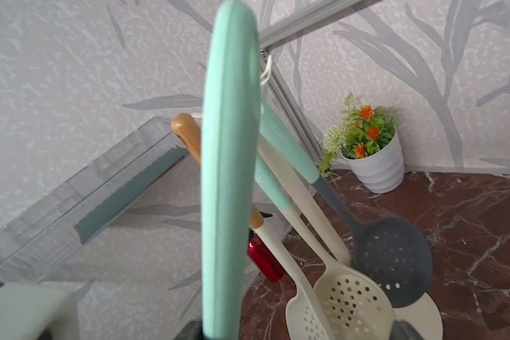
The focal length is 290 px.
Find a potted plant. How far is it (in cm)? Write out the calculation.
Location: (363, 139)
Edge pixels: (326, 130), (402, 156)
Size in the image = √((402 - 326)² + (156 - 130)²) = 80 px
Actual size ≈ 17.3 cm
Depth = focal length · actual size / size in the image = 290 · 17.3 / 80 = 62.7 cm
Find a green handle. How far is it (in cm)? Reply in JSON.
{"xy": [283, 141], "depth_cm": 25.9}
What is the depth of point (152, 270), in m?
0.617
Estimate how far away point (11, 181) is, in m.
0.474
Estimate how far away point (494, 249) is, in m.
0.455
